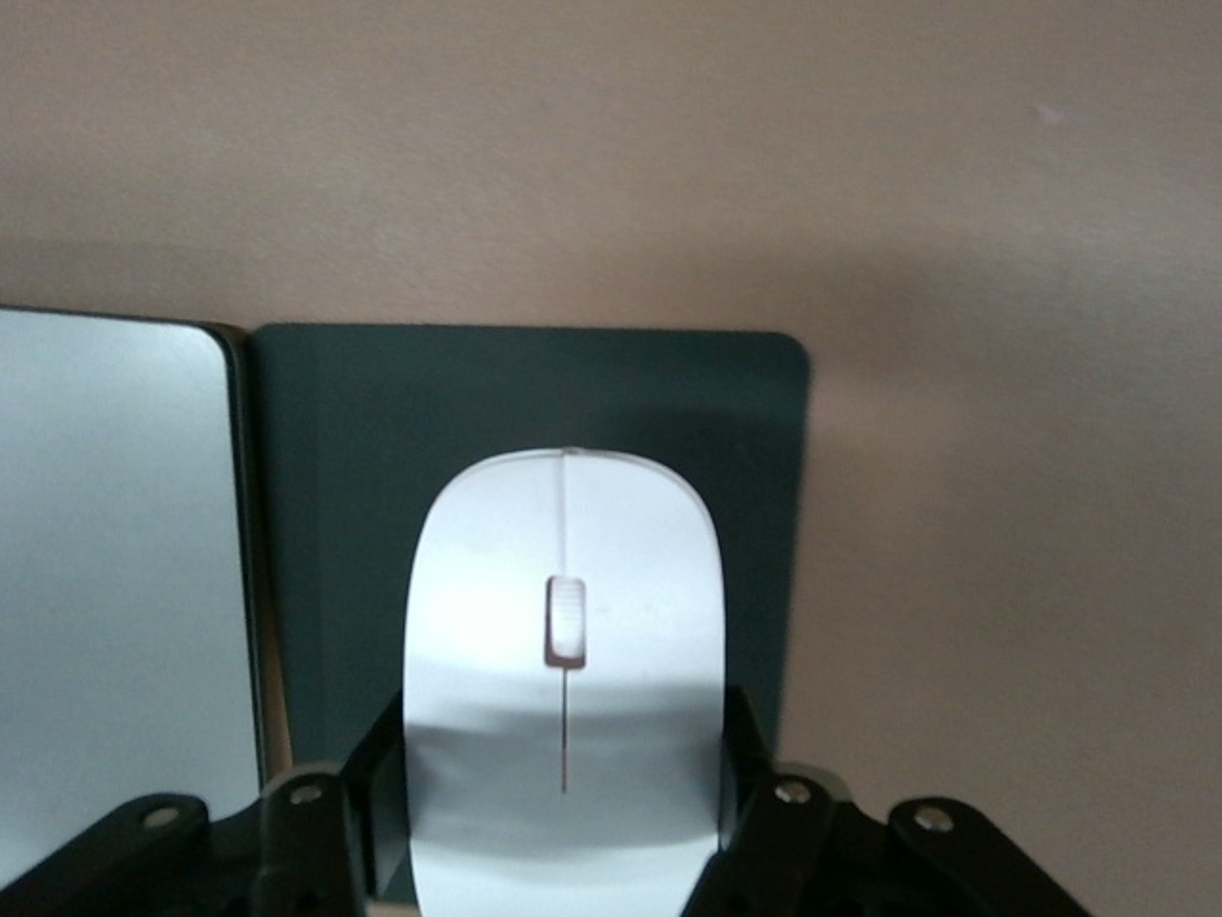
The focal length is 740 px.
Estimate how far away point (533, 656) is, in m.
0.128
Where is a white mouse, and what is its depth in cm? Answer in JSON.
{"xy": [566, 648], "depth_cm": 12.8}
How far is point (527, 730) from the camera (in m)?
0.128
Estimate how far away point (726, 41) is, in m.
0.185
